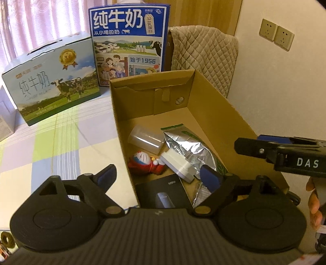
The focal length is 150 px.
Tell me the distance from the viewpoint to the white plug adapter at pixel <177, 164>.
Answer:
approx. 25.1 cm
Looking at the picture, what's the actual width of the white plug adapter at pixel <177, 164>?
Answer:
approx. 3.1 cm
Find the distance between the cardboard box at pixel <216, 114> and the camera.
Answer:
approx. 32.0 cm
